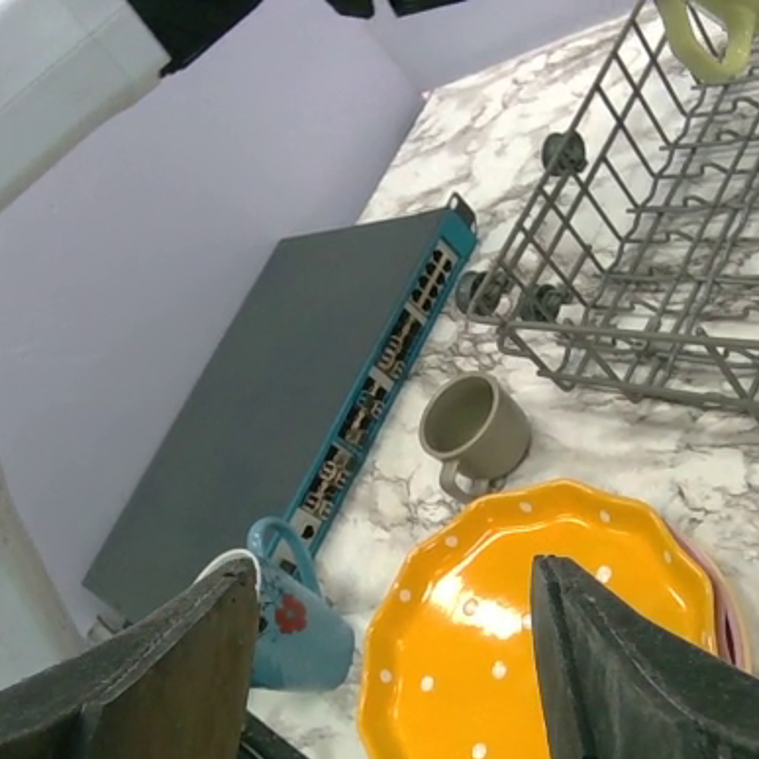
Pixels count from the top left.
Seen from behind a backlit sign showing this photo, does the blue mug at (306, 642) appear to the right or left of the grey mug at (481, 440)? Right
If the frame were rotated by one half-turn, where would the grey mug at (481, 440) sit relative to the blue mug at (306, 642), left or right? Left
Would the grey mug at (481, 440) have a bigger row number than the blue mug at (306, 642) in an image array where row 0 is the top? No
